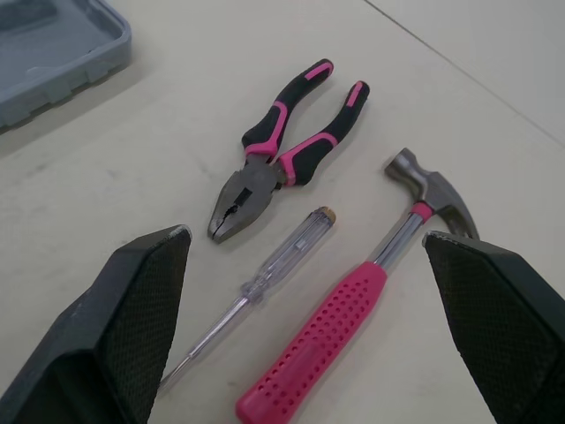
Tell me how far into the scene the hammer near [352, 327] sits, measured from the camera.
Close to 17.5 cm.
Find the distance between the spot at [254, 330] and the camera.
Depth: 18.1 cm.
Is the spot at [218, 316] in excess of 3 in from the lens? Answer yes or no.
yes
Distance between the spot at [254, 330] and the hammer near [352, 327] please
Estimated: 5.1 cm.
